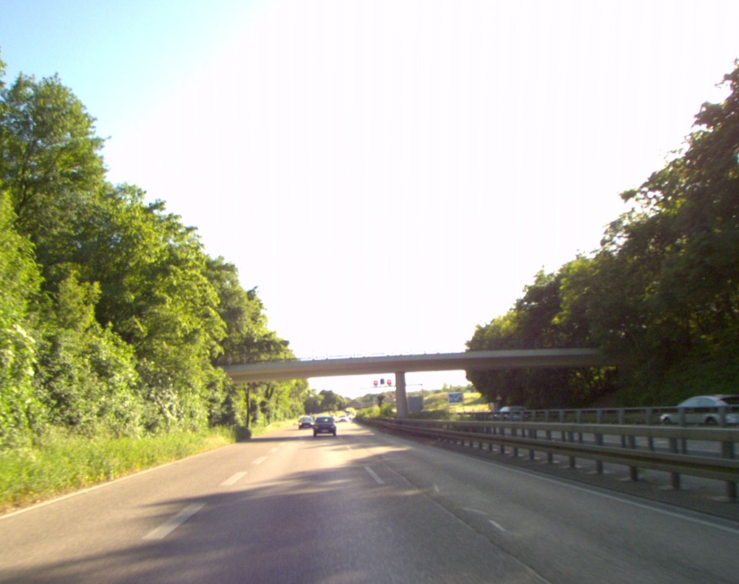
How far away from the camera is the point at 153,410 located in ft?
84.1

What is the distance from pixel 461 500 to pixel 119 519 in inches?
242

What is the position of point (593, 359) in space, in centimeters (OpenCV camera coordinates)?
(1948, 627, 5184)

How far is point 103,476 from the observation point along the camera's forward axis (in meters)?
13.1

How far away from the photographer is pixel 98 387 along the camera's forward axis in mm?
20497

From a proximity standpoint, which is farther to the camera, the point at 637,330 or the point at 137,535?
the point at 637,330

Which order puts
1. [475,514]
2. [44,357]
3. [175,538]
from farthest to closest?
[44,357], [475,514], [175,538]

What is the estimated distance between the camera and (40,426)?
1578cm

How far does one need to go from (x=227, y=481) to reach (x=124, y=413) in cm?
1013

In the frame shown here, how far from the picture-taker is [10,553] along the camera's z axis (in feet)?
21.3

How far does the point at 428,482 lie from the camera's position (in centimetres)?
1295

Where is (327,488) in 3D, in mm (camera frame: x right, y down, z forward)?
(-961, 4401, 12172)

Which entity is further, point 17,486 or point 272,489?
point 272,489

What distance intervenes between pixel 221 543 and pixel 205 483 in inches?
281

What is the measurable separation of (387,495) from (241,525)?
3887 millimetres

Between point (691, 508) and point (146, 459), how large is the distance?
47.9ft

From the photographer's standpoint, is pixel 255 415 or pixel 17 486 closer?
pixel 17 486

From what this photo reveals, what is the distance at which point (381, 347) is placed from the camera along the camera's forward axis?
48.5 m

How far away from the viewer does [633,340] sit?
42236 millimetres

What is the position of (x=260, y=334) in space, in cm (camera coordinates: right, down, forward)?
(-1125, 436, 5722)

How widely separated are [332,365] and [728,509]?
141 feet

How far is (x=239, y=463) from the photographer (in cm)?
1921

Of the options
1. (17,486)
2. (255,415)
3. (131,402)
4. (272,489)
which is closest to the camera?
(17,486)
